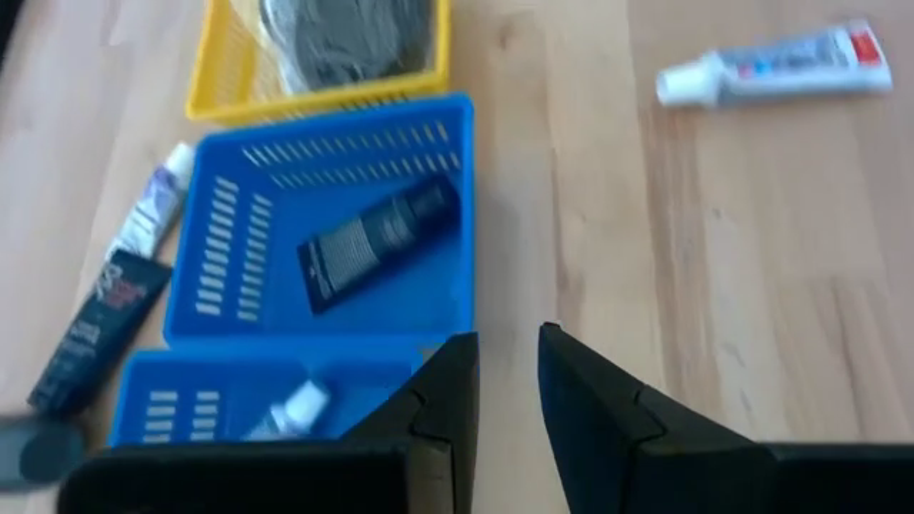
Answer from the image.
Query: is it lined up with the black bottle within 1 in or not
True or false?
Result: False.
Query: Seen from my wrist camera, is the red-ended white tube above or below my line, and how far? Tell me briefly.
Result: Just 2.7 in up.
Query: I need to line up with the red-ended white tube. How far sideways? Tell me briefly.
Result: It comes to 5.5 in right.
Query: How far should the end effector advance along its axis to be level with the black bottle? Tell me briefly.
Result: Close to 5.2 in.
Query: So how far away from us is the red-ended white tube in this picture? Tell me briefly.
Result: It's about 8.5 in away.
